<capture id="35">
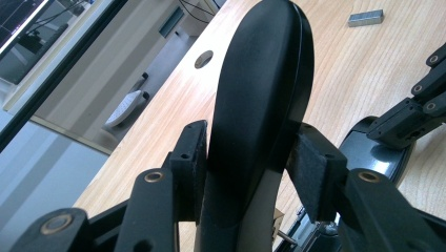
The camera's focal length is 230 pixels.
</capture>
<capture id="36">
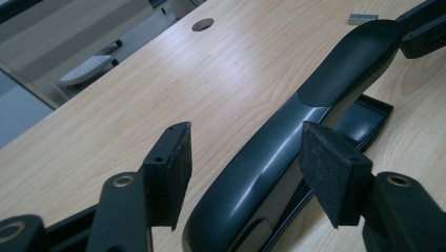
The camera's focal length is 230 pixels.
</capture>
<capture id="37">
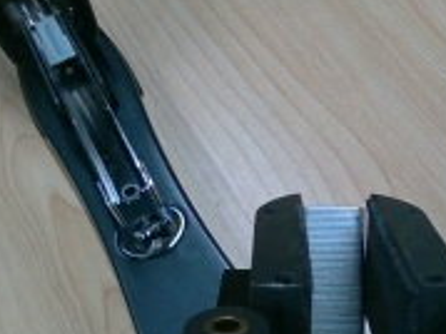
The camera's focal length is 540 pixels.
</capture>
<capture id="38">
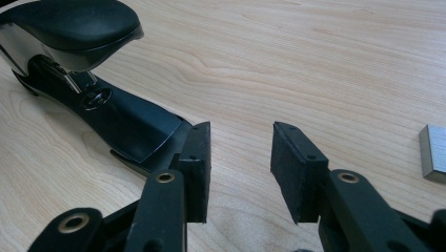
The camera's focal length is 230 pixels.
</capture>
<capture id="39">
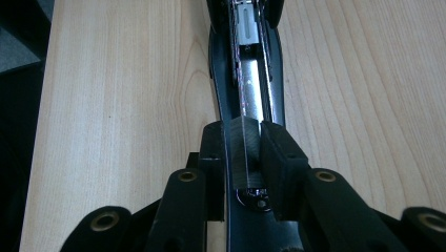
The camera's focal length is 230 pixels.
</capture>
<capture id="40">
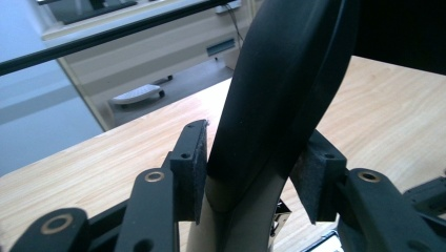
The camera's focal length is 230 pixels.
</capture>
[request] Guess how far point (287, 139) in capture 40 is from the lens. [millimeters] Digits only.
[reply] 74
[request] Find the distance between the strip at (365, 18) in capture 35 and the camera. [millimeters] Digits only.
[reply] 275
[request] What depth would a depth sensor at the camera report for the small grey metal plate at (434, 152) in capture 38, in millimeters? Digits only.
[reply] 136
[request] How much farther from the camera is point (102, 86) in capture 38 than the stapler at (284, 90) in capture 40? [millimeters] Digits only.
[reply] 132
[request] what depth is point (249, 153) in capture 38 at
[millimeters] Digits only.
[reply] 160
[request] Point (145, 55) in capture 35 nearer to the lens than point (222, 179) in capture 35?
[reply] No
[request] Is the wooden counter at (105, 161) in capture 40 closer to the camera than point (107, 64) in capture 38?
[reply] No
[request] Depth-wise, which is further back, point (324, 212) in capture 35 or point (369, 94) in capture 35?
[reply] point (369, 94) in capture 35
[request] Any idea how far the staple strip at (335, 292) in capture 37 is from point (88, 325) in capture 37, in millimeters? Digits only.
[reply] 155
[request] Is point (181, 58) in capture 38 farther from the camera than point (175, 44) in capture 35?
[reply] No
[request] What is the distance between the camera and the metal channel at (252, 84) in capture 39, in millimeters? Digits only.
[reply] 133
